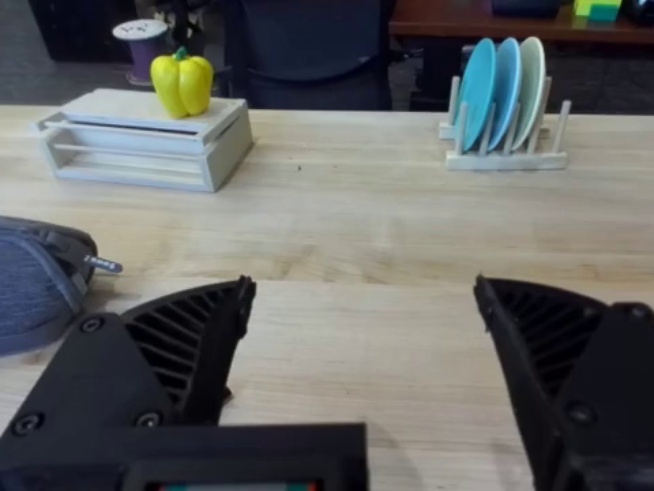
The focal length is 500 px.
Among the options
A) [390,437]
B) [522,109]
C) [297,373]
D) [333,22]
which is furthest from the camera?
[333,22]

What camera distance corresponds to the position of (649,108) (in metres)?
2.290

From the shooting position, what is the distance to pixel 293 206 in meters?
0.488

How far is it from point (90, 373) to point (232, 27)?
1.300 m

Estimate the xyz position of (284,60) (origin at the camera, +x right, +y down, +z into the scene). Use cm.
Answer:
(-11.0, -47.8, 129.3)

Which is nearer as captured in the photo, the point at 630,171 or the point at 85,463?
the point at 85,463

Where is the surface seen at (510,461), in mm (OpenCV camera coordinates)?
(107, 126, 286)

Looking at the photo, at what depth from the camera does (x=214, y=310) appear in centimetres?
16.4

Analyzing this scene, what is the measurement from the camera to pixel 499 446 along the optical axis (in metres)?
0.293

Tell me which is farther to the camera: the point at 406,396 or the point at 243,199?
the point at 243,199

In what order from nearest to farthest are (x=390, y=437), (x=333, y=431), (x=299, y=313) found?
(x=333, y=431), (x=390, y=437), (x=299, y=313)

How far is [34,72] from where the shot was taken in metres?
2.957

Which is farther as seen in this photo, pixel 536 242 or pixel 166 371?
pixel 536 242

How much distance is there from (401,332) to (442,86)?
1217mm

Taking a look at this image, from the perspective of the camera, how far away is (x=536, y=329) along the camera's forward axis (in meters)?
0.142

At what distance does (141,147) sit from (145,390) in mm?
465

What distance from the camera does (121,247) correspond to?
1.488 ft

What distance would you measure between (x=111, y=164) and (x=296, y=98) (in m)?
0.880

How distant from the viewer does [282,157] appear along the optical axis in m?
0.560

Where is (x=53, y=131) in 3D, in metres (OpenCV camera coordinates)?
(-0.276, -0.116, 0.524)

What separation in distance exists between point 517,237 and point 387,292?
0.135m

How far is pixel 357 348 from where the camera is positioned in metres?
0.355

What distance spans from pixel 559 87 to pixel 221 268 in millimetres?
2574
